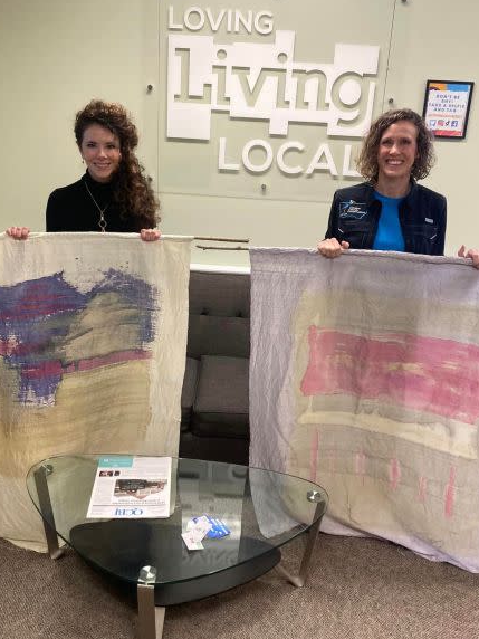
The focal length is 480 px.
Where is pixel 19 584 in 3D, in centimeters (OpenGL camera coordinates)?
(-67, -81, -147)

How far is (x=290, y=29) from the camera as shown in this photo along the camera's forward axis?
217 cm

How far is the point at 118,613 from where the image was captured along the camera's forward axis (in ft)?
4.57

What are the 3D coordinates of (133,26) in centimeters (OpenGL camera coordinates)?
(-49, 136, -219)

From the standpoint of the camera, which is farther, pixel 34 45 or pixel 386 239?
pixel 34 45

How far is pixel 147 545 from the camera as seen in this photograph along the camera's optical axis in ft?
4.26

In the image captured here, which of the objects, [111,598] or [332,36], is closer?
[111,598]

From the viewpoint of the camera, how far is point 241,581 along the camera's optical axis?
1.38m

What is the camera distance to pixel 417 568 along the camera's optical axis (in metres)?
1.62

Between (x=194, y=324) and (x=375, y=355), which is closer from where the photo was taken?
(x=375, y=355)

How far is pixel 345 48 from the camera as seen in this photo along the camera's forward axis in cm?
219

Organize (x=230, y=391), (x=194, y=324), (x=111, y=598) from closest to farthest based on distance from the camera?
(x=111, y=598) < (x=230, y=391) < (x=194, y=324)

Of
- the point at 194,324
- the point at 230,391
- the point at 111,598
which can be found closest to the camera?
the point at 111,598

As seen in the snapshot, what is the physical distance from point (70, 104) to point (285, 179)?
3.66ft

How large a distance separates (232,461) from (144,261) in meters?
0.90

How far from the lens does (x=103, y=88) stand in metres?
2.28

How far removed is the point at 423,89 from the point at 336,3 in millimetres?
561

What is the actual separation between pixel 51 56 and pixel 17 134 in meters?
0.41

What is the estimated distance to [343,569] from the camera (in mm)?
1603

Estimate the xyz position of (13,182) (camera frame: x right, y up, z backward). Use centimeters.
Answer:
(-117, 71, -244)

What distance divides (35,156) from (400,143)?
5.93 ft

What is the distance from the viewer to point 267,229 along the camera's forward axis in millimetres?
2487

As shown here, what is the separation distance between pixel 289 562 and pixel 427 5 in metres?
2.38
